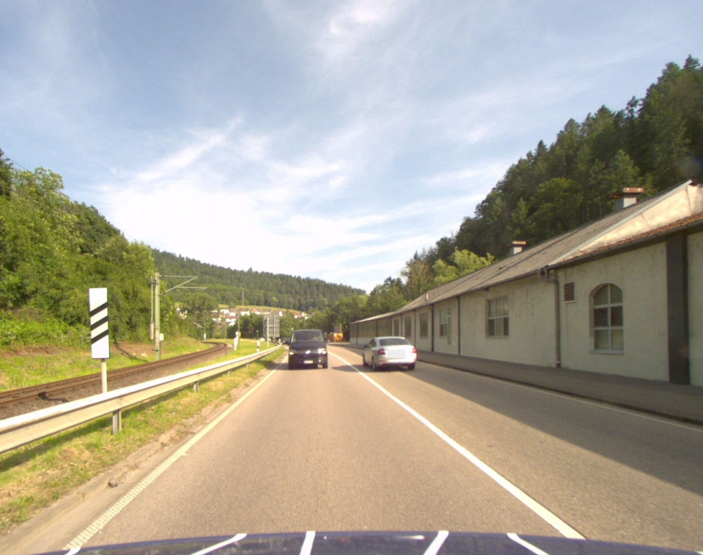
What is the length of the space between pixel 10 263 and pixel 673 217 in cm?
4793

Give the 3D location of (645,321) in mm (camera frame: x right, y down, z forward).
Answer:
(8006, 1346, 11685)

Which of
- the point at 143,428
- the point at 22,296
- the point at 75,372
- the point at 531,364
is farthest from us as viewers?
the point at 22,296

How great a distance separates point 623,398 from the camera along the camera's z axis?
28.5ft

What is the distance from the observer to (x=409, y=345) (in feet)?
45.9

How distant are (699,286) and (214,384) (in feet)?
42.0

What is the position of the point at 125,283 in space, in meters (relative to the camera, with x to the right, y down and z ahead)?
(-26.57, 0.82, 43.70)

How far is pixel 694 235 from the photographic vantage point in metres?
10.5

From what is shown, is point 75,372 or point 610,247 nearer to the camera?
point 610,247

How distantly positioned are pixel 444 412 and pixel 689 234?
764 centimetres

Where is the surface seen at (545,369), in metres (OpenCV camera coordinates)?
(7.14, 3.53, 15.16)

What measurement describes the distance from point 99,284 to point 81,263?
6.56 metres

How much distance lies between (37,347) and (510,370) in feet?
91.4

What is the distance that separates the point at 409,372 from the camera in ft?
52.6

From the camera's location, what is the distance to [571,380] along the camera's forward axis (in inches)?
469

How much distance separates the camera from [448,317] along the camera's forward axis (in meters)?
27.6

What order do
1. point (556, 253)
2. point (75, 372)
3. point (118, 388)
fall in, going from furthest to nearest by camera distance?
point (75, 372), point (556, 253), point (118, 388)

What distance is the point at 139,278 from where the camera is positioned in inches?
1684

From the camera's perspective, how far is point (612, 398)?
8778mm

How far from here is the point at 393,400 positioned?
9.45m

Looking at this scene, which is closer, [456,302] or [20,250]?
[456,302]

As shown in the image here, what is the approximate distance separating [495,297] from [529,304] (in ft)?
11.4

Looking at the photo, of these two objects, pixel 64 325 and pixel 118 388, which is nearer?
pixel 118 388
